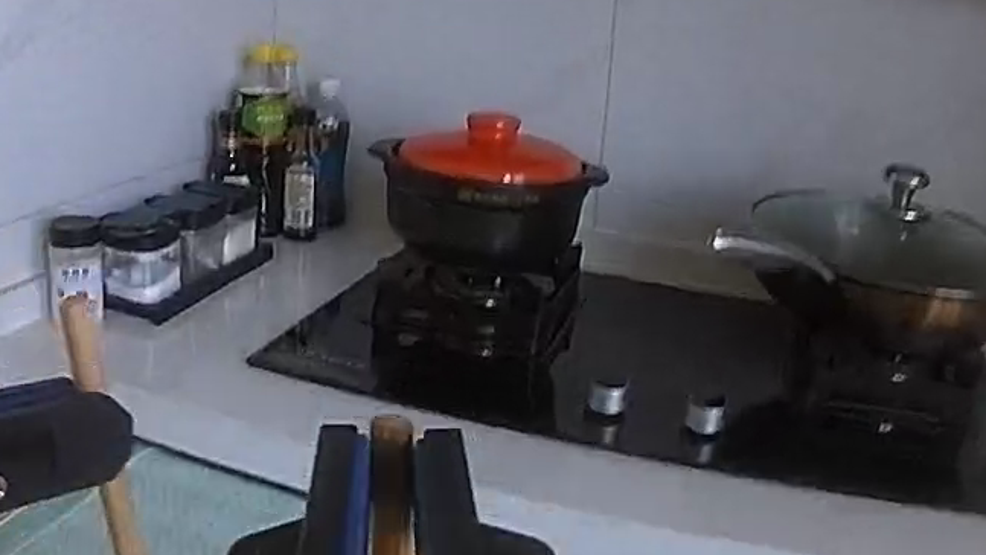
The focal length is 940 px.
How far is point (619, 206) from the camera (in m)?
1.198
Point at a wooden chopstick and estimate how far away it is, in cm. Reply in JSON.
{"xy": [395, 444], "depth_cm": 12.3}
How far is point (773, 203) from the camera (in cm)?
90.2
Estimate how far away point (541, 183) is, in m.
0.895
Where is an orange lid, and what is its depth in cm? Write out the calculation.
Pixel: (496, 156)
Edge pixels: (401, 143), (569, 151)
Span in pixels = √((569 − 401)² + (151 − 143)²) = 168 px
Physical span ≈ 17.3 cm
Depth = focal length × physical span / span in pixels = 940 × 17.3 / 168 = 96.8 cm
